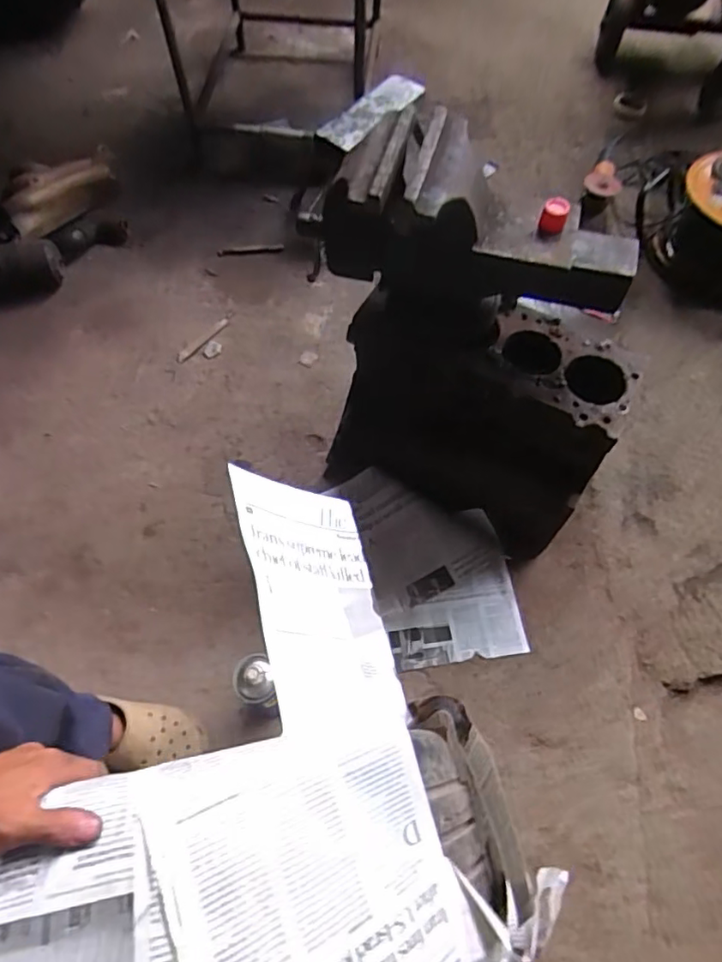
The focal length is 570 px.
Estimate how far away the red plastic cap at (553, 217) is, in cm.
75.2
